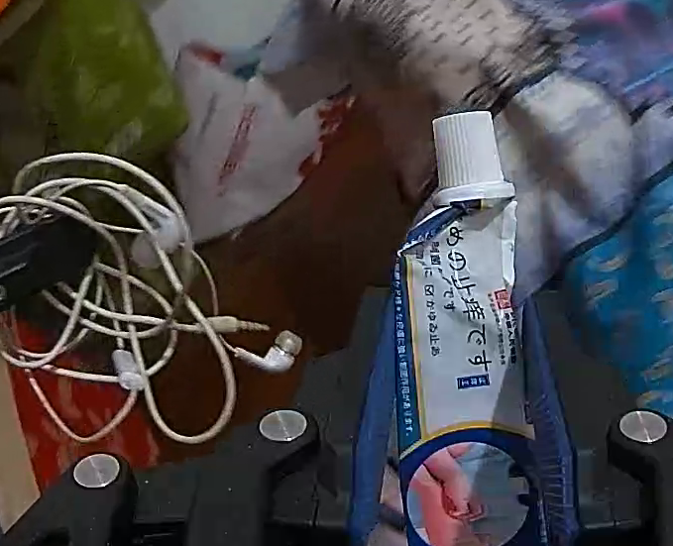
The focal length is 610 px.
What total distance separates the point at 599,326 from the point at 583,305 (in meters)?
0.018

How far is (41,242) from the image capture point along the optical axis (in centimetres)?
16.1

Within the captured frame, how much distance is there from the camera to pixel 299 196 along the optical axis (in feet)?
3.504

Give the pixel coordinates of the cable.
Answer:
(114, 278)

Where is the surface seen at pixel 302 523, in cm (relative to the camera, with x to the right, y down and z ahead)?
(-0.5, 3.2, 7.3)

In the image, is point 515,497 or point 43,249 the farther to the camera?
point 43,249

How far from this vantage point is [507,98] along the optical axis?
377mm

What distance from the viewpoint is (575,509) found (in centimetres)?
7.0

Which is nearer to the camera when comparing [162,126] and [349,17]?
[349,17]

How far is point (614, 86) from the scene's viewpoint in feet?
1.187

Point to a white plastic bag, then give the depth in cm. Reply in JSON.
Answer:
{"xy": [243, 140], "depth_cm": 96.5}

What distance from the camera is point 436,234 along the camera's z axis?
0.410 feet

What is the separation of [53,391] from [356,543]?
0.751 m

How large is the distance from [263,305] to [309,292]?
0.081m

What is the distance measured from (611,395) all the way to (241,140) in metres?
0.928

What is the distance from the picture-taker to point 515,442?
0.107 metres

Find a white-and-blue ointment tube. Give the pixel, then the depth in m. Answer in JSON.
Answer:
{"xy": [466, 358], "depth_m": 0.116}

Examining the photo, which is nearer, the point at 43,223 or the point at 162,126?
the point at 43,223

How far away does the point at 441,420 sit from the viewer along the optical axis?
0.111 meters

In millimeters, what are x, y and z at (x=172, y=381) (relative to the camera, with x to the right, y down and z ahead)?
(-269, 181, 971)
